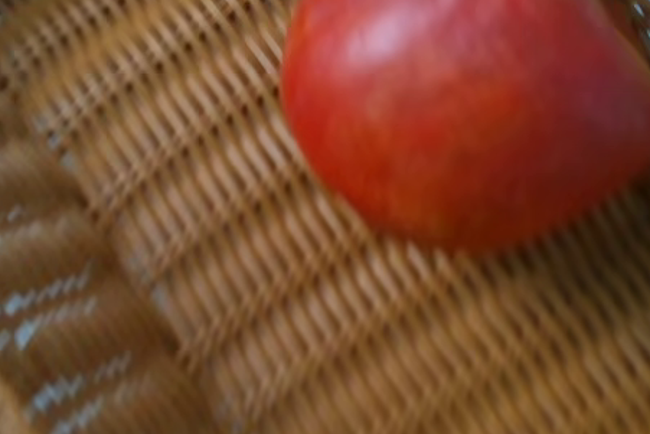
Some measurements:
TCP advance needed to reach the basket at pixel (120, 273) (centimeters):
11.6
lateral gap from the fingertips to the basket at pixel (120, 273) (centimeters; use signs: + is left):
4.8
